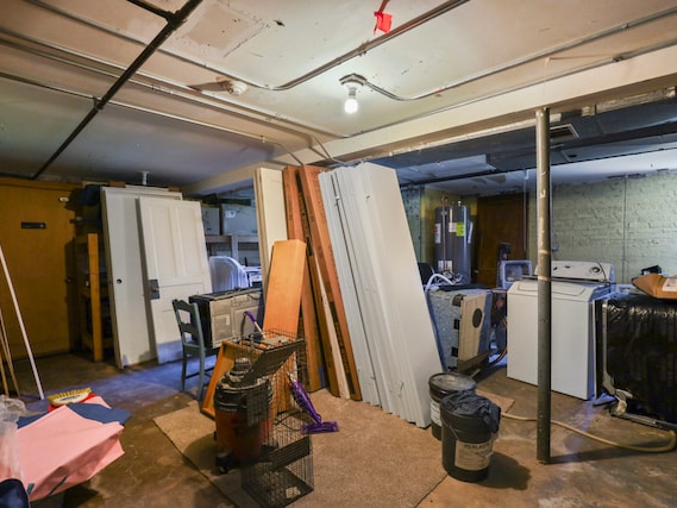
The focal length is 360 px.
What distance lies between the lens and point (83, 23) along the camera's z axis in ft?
5.23

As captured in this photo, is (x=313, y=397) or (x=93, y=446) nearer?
(x=93, y=446)

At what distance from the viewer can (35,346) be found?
4383 mm

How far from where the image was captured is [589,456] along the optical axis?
7.12 ft

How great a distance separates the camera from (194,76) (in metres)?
2.15

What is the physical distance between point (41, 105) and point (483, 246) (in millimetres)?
6971

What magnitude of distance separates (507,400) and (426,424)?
86 cm

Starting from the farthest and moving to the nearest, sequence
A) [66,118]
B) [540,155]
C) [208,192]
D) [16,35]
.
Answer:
[208,192] > [66,118] > [540,155] > [16,35]

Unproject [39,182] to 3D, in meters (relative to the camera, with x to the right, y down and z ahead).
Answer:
(-3.63, -0.87, 4.38)

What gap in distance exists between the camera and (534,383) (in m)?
3.23

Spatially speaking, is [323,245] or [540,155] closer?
[540,155]

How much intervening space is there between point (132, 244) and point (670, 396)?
5.15 metres

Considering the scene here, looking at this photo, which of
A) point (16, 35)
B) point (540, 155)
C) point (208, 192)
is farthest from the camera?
point (208, 192)

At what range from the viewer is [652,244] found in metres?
5.44

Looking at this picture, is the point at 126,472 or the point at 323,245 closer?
the point at 126,472

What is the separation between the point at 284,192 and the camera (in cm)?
346

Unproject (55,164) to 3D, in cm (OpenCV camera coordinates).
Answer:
(-316, -100, 402)

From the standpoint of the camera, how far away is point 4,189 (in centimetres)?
416

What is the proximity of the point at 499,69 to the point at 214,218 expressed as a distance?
16.0 ft

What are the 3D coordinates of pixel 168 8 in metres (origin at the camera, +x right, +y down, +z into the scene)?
(-0.71, -1.03, 1.50)

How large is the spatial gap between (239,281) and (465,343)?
9.66 ft

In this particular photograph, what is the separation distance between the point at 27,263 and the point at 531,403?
5618 mm

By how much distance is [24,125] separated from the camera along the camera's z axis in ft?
9.23
